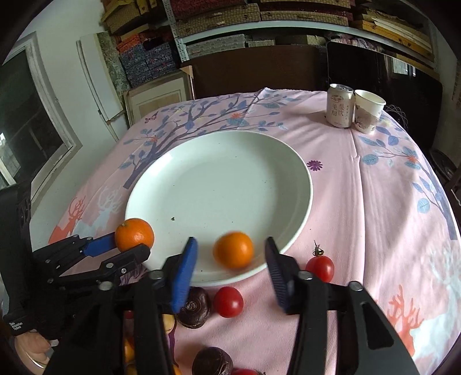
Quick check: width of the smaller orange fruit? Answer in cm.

The smaller orange fruit measures 3.9 cm across.

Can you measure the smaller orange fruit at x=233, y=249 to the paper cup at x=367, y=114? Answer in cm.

Between the smaller orange fruit and the paper cup, the distance is 36.8 cm.

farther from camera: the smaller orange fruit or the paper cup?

Of the two, the smaller orange fruit and the paper cup, the farther is the paper cup.

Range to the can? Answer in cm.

The range from the camera to the can is 28.2 cm.

